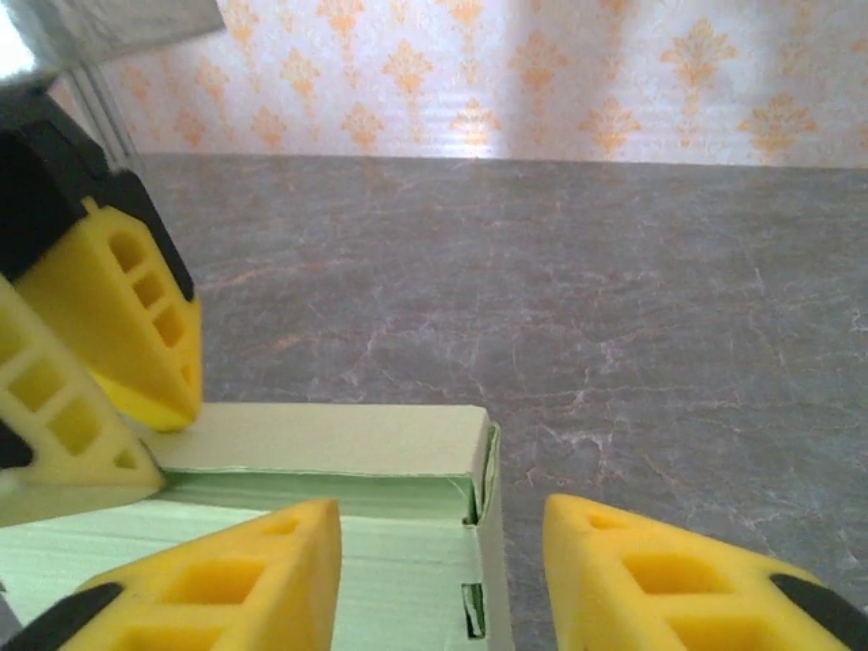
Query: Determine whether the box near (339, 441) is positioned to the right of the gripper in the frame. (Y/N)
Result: N
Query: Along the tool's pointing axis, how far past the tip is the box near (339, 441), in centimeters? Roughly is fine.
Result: 4
